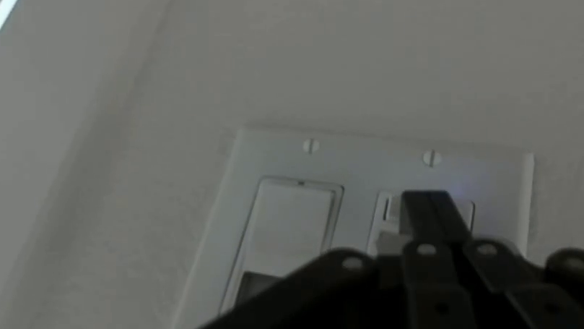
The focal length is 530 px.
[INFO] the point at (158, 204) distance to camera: 22 cm
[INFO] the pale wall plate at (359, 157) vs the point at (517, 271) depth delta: 8 cm
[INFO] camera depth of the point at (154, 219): 21 cm
